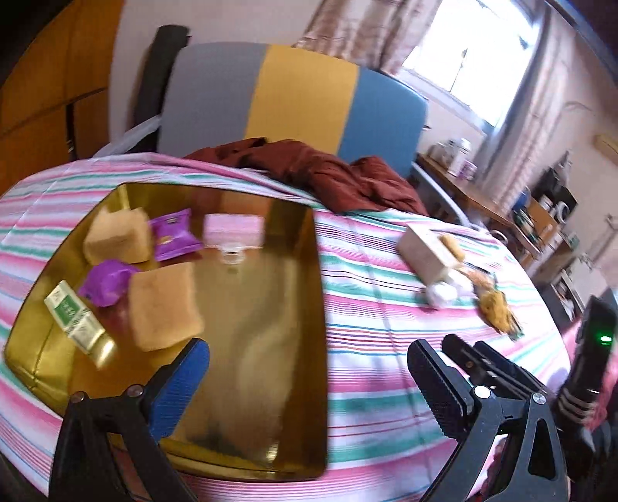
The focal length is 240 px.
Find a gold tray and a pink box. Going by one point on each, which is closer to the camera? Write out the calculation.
Gold tray: at (270, 386), depth ~ 18.0 cm
Pink box: at (234, 230), depth ~ 24.9 cm
Depths: 18.0 < 24.9
Answer: gold tray
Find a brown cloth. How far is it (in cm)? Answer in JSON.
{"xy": [321, 174], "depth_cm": 39.0}
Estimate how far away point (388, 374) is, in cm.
21.0
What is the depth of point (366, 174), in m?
0.67
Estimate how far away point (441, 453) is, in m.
0.15
